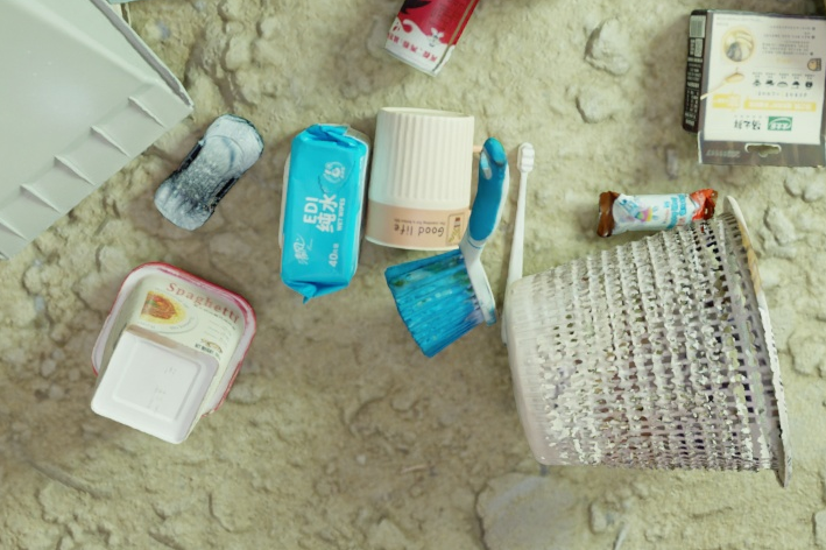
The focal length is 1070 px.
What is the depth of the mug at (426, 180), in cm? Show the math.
Opposite edges: (421, 108), (421, 251)
Actual size across the line of sight ~ 11.6 cm
Apparent size = 251 - 108 = 143 px
Distance = focal length * actual size / apparent size = 1070 * 11.6 / 143 = 86.8 cm
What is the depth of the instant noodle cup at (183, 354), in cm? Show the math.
Opposite edges: (201, 279), (135, 429)
Actual size across the line of sight ~ 13.1 cm
Apparent size = sqrt((201 - 135)**2 + (429 - 279)**2) = 164 px
Distance = focal length * actual size / apparent size = 1070 * 13.1 / 164 = 85.5 cm
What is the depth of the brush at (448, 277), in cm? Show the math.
Opposite edges: (507, 158), (395, 304)
Actual size across the line of sight ~ 13.5 cm
Apparent size = sqrt((507 - 395)**2 + (304 - 158)**2) = 184 px
Distance = focal length * actual size / apparent size = 1070 * 13.5 / 184 = 78.5 cm
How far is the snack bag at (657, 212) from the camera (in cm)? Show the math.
Opposite edges: (599, 214), (714, 212)
Actual size across the line of sight ~ 9.9 cm
Apparent size = sqrt((714 - 599)**2 + (214 - 212)**2) = 115 px
Distance = focal length * actual size / apparent size = 1070 * 9.9 / 115 = 92.1 cm
